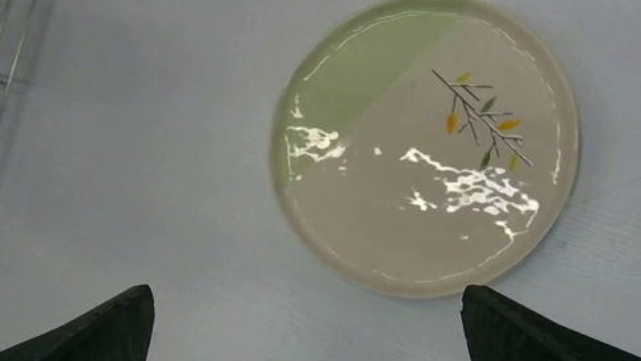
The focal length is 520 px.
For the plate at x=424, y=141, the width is 21.9 centimeters.
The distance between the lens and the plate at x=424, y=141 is 38.1 centimeters.
